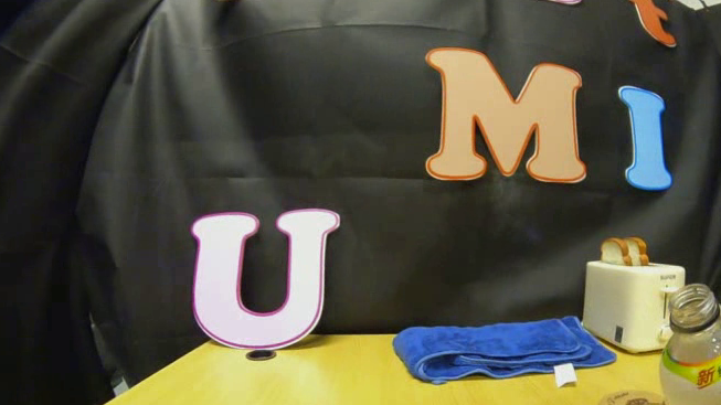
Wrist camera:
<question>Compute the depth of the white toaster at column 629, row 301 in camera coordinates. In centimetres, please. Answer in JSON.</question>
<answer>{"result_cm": 40.4}</answer>
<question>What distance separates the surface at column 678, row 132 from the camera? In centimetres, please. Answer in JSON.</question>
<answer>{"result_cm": 62.8}</answer>
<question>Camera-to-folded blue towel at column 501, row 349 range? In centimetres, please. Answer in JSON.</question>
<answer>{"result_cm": 43.7}</answer>
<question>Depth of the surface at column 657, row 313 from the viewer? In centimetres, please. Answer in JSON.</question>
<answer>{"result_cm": 35.9}</answer>
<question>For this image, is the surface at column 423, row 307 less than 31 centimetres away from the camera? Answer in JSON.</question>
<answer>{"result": false}</answer>
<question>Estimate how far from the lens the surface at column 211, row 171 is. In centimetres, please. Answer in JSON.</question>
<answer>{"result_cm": 68.8}</answer>
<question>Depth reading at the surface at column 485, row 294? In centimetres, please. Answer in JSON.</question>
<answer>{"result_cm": 65.0}</answer>
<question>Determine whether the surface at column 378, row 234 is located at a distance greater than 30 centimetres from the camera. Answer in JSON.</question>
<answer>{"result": true}</answer>
